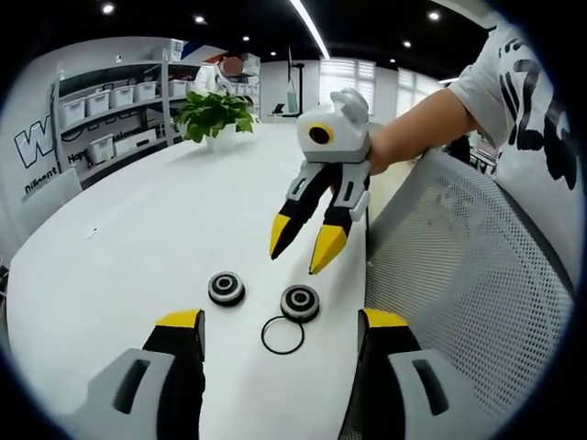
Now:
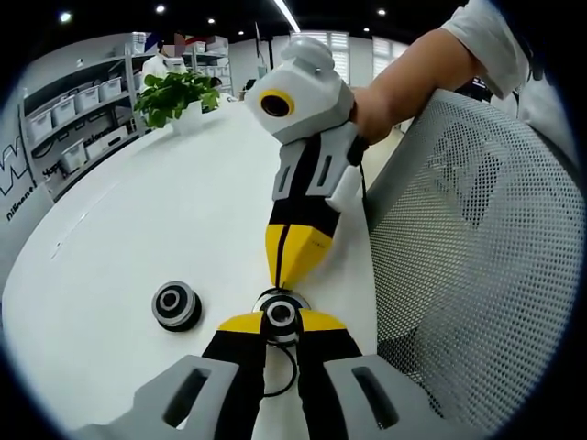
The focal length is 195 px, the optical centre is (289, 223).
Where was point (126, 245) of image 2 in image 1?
[175, 242]
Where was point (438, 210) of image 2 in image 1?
[416, 242]
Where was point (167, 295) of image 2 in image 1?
[222, 280]
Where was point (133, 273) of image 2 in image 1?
[184, 264]
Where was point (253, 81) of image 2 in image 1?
[282, 105]
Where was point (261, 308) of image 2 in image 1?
[288, 294]
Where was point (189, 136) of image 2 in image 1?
[223, 155]
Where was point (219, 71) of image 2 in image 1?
[249, 89]
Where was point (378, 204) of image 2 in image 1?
[377, 236]
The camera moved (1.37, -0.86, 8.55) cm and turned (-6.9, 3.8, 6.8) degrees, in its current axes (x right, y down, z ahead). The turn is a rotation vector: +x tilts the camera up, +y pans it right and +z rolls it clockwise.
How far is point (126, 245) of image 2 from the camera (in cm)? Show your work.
Same point in image 1: (175, 242)
Lens distortion: too large to triangulate
Depth by eye ≈ 19.8 cm
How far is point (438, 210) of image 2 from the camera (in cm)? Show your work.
Same point in image 1: (416, 242)
Lens distortion: too large to triangulate
Depth by eye ≈ 14.3 cm
